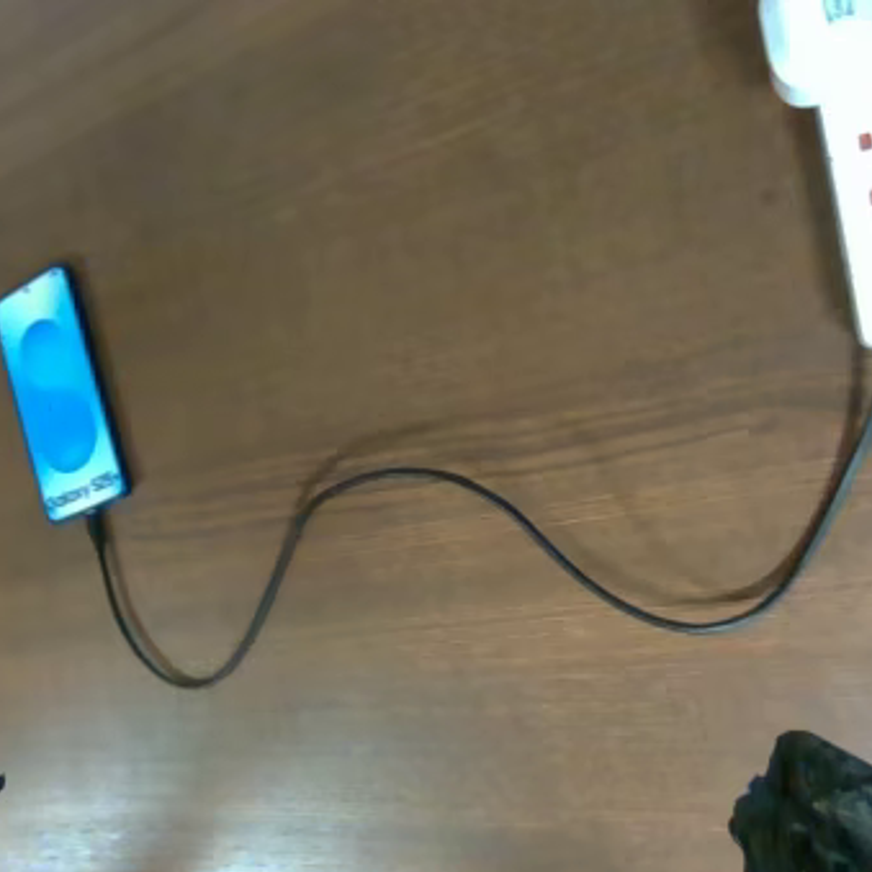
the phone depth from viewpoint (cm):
54.2
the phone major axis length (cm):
15.8
